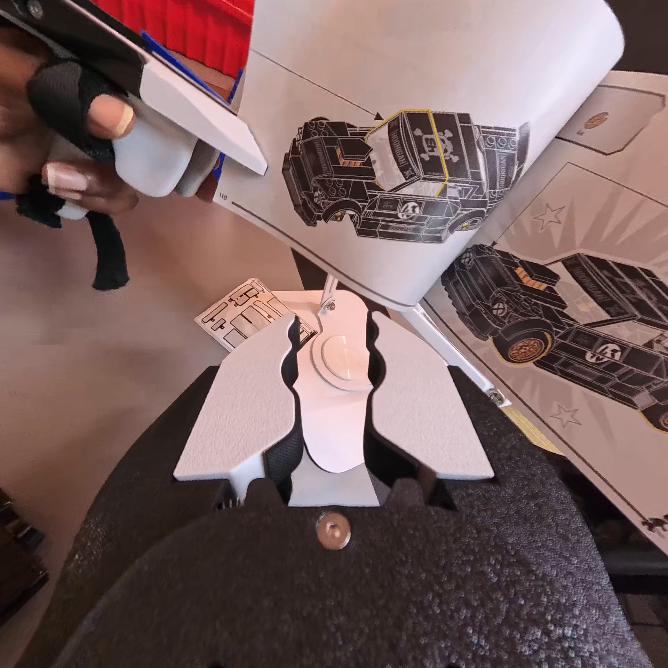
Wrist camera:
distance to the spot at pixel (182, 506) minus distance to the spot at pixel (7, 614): -77mm.
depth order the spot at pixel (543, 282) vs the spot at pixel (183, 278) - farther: The spot at pixel (183, 278).
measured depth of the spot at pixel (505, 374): 141mm.
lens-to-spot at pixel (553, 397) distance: 128mm.
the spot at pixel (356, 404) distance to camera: 317mm.
